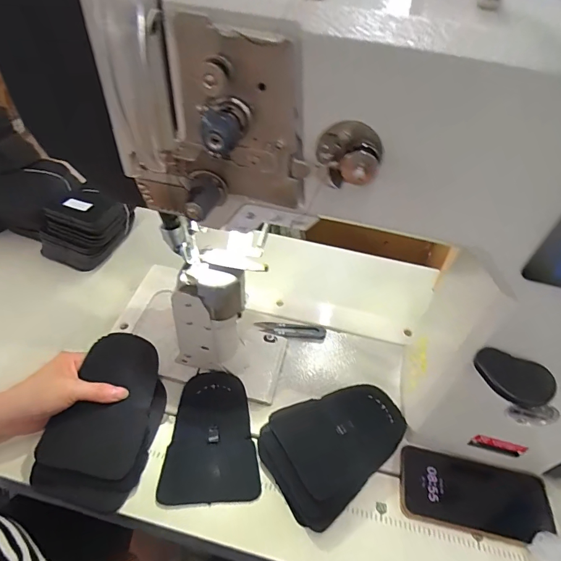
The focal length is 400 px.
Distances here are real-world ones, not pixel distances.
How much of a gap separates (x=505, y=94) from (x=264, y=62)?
0.12 m

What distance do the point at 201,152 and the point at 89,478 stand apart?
346 mm

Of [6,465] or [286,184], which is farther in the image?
[6,465]

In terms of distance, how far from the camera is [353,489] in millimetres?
412

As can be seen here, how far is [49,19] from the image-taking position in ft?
0.80

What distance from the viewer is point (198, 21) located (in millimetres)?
205

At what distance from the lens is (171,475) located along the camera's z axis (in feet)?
1.40

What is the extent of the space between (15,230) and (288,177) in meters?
0.63

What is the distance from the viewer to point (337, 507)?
39.7 centimetres

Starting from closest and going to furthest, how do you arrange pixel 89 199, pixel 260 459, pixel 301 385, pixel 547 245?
pixel 547 245, pixel 260 459, pixel 301 385, pixel 89 199

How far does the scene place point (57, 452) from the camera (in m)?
0.41

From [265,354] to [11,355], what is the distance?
1.088 ft

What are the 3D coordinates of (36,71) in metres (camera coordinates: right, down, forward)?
(-0.182, -0.156, 0.297)

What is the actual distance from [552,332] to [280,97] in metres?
0.26

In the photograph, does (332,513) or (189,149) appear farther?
(332,513)

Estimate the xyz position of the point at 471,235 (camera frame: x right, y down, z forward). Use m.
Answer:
(0.129, -0.030, 0.269)

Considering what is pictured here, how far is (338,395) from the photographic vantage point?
0.49 meters

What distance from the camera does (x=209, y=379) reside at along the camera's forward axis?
1.625 feet

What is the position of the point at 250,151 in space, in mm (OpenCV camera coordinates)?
(-19, -81, 250)

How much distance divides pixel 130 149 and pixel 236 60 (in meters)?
0.11

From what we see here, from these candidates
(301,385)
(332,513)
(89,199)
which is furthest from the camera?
(89,199)

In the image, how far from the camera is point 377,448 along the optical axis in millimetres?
438
